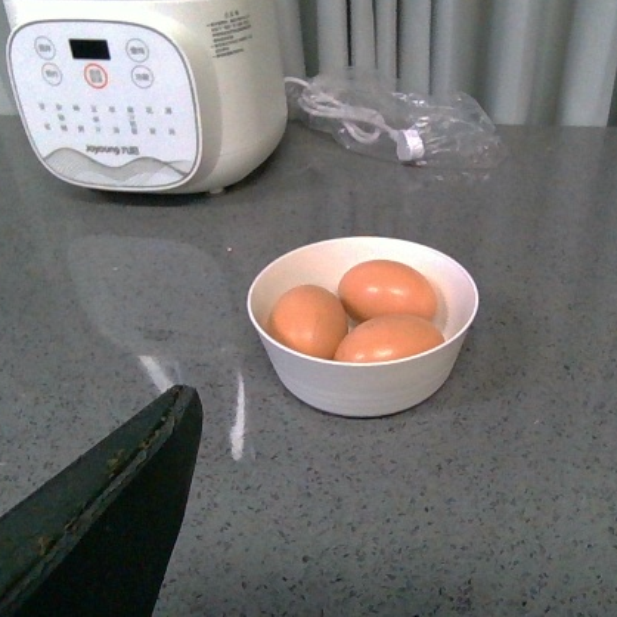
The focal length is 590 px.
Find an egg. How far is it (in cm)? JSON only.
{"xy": [387, 337], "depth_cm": 27.4}
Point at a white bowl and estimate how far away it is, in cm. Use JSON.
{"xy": [335, 387], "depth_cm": 26.7}
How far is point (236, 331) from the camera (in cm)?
35.1
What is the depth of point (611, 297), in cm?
38.4
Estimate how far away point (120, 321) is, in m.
0.360
